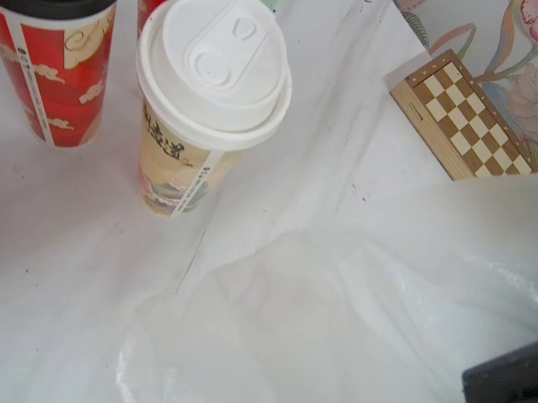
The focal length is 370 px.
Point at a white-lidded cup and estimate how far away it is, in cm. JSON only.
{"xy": [213, 64], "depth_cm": 19.0}
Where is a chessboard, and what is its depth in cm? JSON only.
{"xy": [452, 114], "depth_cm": 49.1}
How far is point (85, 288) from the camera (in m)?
0.31
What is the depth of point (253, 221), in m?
0.38
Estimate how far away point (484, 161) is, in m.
0.49
